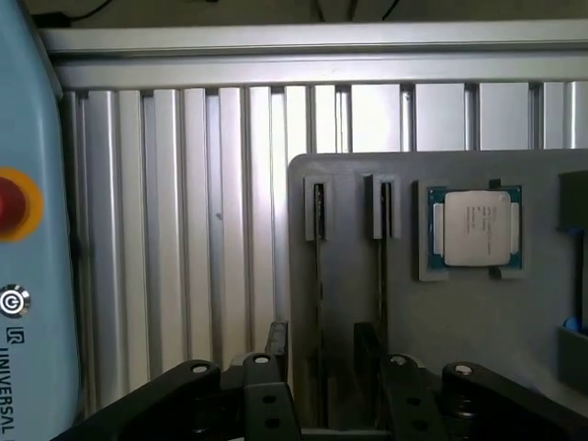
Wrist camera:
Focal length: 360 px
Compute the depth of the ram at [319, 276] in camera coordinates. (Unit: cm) Close to 21.2 cm.
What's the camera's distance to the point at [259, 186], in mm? 224 mm or so.
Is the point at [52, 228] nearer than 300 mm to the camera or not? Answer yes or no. yes
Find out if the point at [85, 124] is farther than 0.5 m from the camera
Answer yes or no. no
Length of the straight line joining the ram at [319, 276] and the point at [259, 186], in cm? Just about 6.6 cm.
